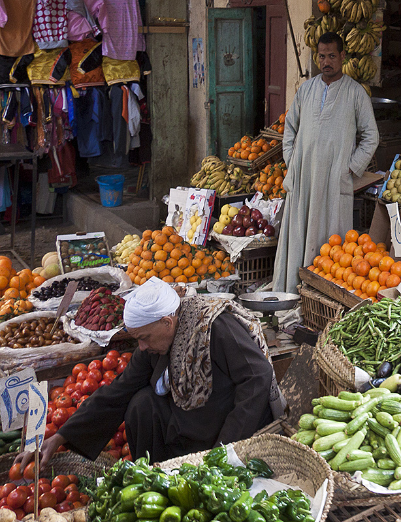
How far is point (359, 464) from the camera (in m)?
1.846
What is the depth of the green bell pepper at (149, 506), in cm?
152.0
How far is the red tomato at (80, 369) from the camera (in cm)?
347.5
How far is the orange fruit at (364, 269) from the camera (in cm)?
381.1
